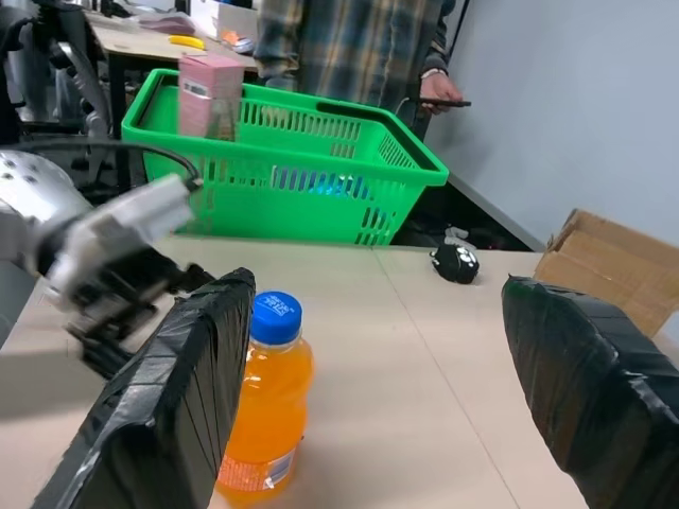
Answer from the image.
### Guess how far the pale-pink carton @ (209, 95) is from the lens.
It's roughly 50.2 cm from the lens.

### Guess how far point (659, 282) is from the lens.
It's roughly 43.4 cm from the lens.

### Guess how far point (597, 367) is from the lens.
It's roughly 6.5 cm from the lens.

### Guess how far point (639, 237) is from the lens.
It's roughly 50.8 cm from the lens.

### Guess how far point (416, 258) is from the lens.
It's roughly 59.3 cm from the lens.

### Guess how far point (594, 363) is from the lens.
It's roughly 6.5 cm from the lens.

